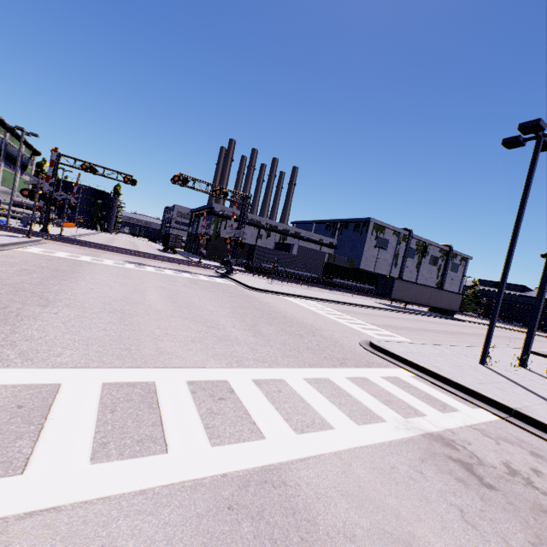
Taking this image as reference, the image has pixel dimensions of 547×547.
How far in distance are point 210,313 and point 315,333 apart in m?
4.53

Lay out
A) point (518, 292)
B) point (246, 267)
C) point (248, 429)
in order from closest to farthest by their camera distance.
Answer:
point (248, 429), point (246, 267), point (518, 292)

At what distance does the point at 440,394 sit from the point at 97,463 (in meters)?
8.22

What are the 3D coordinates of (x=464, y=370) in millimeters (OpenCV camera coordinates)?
(6941, 3525, 9938)

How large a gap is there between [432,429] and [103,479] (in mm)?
5795

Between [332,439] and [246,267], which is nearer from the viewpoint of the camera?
[332,439]

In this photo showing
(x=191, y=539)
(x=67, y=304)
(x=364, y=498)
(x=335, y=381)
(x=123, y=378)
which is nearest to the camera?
(x=191, y=539)

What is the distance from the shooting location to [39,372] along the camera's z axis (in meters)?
4.56

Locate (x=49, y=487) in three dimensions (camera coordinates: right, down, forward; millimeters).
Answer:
(-2203, 2102, 2686)

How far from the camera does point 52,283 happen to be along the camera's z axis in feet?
34.4

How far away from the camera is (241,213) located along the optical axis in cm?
3017

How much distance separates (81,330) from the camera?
665 centimetres

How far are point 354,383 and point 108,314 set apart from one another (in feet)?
24.1

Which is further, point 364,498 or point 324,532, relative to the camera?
point 364,498

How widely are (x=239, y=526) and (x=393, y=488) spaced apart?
7.28ft

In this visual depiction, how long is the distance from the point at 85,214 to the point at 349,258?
75561 millimetres

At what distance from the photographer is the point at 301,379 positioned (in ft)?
21.8

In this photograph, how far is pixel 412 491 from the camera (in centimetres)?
372

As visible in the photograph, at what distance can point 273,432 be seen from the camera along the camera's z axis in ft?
14.1

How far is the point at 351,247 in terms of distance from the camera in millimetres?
61719

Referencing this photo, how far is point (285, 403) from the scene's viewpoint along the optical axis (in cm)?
530

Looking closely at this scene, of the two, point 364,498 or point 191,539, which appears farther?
point 364,498

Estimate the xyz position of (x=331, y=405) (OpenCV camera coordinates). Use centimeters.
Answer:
(119, 272, 563)
